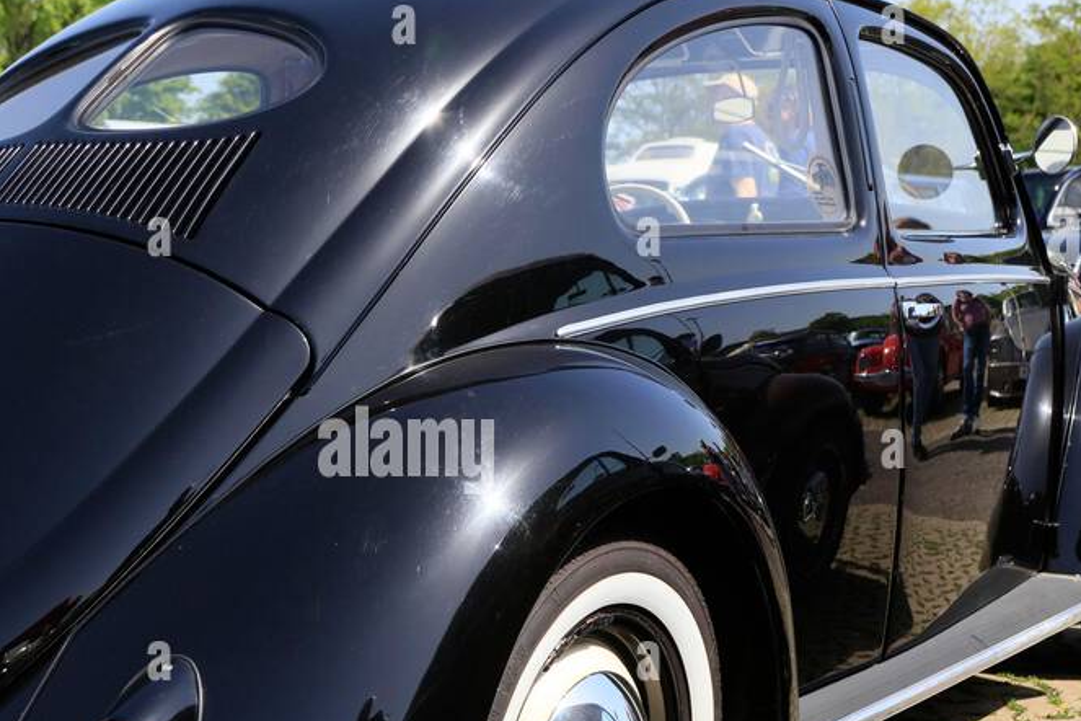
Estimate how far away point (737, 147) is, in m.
3.541
